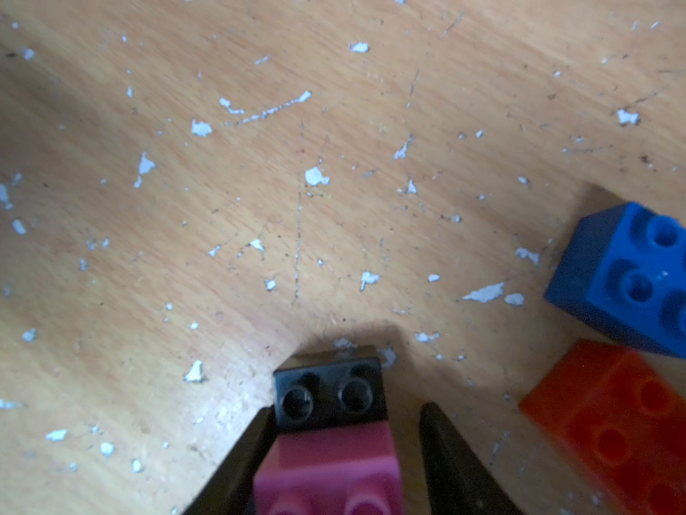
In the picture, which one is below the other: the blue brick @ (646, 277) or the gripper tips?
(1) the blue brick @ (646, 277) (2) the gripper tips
(2) the gripper tips

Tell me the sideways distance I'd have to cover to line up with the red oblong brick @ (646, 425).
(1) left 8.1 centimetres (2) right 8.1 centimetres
(2) right 8.1 centimetres

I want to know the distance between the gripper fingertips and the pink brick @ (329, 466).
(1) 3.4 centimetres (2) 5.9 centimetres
(1) 3.4 centimetres

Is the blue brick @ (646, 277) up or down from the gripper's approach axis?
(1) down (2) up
(2) up

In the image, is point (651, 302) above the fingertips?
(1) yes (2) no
(1) yes

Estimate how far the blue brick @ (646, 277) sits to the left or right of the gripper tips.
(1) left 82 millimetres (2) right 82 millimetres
(2) right 82 millimetres

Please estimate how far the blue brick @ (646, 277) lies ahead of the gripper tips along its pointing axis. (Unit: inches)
0.2 inches

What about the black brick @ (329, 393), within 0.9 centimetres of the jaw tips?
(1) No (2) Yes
(1) No

